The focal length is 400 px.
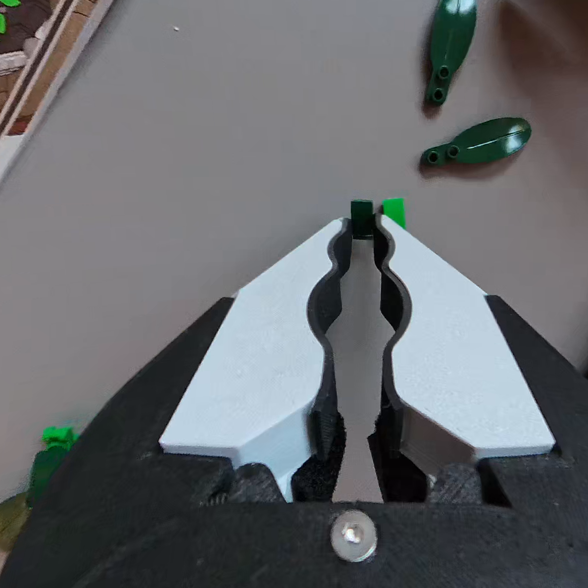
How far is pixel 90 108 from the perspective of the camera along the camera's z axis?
147mm

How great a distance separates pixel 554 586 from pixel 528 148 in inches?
6.04

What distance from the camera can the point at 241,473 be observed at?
0.065 metres

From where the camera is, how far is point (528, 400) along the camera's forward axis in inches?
2.61

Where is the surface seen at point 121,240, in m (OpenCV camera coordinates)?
(-0.060, -0.021, 0.159)

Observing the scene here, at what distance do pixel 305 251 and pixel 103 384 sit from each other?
106 mm

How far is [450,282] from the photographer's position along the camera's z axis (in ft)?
0.310

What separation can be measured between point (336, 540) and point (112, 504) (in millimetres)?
33

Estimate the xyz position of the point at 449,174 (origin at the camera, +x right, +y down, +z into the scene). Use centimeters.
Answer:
(6.4, -4.9, 15.0)

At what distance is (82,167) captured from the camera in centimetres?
15.3

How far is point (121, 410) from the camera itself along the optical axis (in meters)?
0.079

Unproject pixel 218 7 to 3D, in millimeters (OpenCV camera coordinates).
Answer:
(-25, -100, 137)

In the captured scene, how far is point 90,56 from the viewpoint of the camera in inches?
5.63

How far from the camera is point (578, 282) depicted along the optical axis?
160 millimetres

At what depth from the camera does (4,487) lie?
0.610 ft
